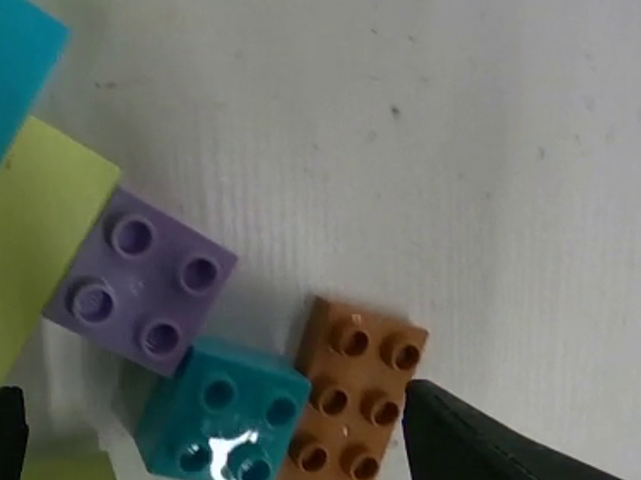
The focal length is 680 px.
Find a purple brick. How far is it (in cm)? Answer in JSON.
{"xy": [144, 280], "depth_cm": 14.2}
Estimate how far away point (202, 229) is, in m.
0.163
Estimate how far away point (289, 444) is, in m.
0.175
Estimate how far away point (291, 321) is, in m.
0.176
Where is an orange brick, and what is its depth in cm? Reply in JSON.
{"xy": [361, 354], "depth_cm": 17.2}
